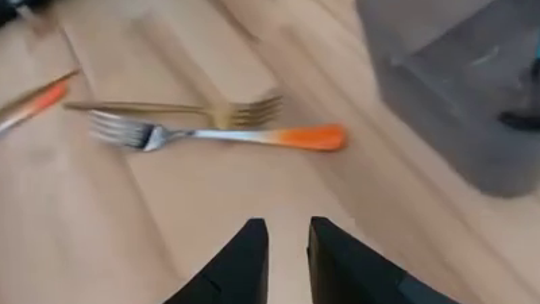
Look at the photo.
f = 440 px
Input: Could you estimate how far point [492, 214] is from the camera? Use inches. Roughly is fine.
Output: 10
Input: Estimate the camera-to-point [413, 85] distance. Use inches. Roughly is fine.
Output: 10
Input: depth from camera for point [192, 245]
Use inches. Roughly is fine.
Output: 12
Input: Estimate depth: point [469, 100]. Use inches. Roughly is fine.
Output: 12
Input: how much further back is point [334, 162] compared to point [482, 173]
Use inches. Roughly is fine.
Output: 2
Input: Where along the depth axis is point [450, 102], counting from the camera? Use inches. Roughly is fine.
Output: 9
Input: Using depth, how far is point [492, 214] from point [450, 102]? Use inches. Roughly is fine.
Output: 3
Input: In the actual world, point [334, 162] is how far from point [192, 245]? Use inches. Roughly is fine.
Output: 4
